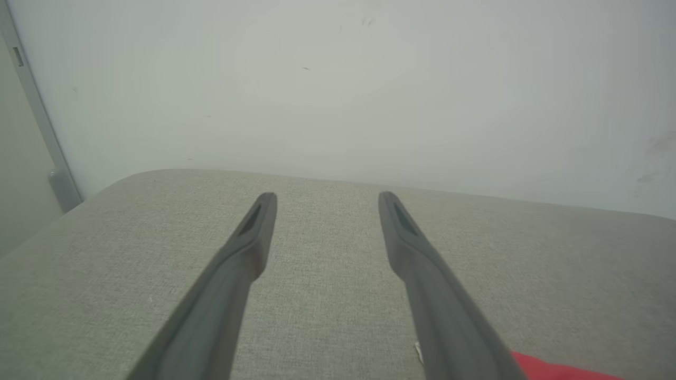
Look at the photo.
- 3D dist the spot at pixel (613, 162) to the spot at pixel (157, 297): 912 mm
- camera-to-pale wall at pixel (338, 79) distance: 526 mm
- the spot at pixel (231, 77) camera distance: 533 mm
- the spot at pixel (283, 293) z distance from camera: 240 mm
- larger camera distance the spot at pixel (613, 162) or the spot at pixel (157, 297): the spot at pixel (613, 162)
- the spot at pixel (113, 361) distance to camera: 178 mm
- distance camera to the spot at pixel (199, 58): 517 mm
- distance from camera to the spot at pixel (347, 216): 355 mm
